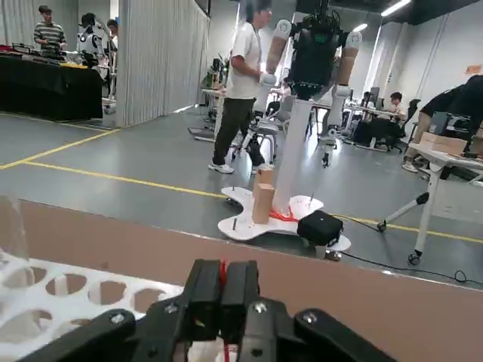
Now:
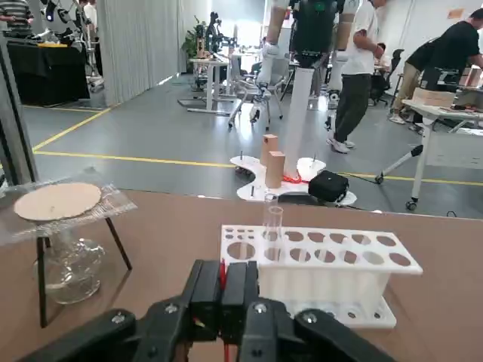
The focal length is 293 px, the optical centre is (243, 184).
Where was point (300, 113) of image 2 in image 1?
[296, 147]
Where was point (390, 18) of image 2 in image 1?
[408, 71]
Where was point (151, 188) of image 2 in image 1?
[132, 210]
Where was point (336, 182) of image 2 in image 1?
[328, 223]
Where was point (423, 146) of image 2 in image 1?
[429, 194]
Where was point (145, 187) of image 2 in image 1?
[126, 208]
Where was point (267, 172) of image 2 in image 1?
[255, 205]
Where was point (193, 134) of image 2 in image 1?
[193, 161]
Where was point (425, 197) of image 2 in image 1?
[430, 251]
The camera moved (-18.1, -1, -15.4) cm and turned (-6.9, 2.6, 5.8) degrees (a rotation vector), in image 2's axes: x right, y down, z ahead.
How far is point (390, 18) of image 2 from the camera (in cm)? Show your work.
Match in image 1: (408, 71)
Lens distortion: small
Corrected for the turn = (408, 71) rotated by (6.9, -2.6, -5.8) degrees = (386, 15)
Parallax in x = 386 - 390 = -4 px, too small to triangulate
Estimated depth ≈ 690.6 cm
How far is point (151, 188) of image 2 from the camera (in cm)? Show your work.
Match in image 1: (132, 210)
Lens distortion: small
Corrected for the turn = (132, 210) rotated by (6.9, -2.6, -5.8) degrees = (119, 187)
Parallax in x = 119 - 151 = -32 px
Pixels from centre = 119 - 243 = -124 px
Depth = (focal length · move right - pixels from centre · move ahead) / parallax = (293 · (-18.1) - (-124) · (-15.4)) / (-32) = (-5303.3 - 1909.6) / (-32) = -7212.9 / (-32) = 225.4 cm
